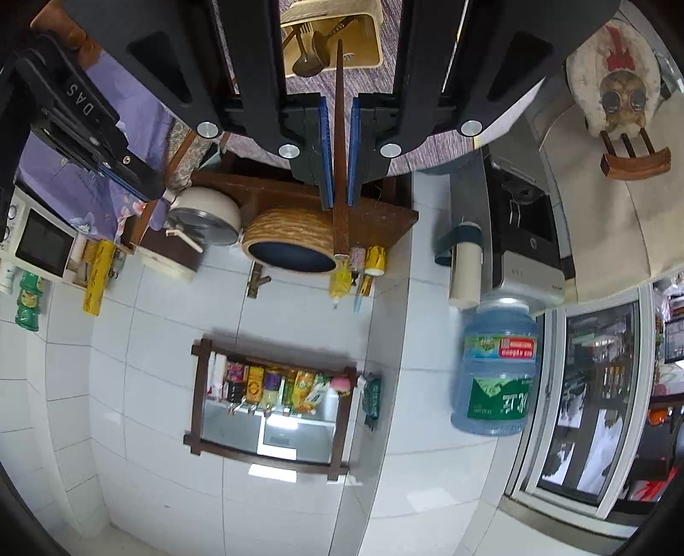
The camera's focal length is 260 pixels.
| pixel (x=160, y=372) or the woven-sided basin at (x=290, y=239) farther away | pixel (x=160, y=372) |
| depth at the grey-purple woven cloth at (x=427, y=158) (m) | 0.54 |
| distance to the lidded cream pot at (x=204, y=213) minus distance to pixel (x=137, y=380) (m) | -0.19 |
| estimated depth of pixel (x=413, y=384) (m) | 0.76 |
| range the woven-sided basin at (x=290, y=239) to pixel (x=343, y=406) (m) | 0.77 |
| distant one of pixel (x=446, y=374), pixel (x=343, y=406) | pixel (x=343, y=406) |
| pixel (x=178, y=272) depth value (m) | 0.93 |
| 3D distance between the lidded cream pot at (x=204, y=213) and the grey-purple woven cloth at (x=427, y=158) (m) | 0.66 |
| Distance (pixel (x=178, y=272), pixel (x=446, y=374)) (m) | 1.09 |
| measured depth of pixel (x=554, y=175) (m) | 0.71 |
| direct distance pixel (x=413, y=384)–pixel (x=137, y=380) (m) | 1.27 |
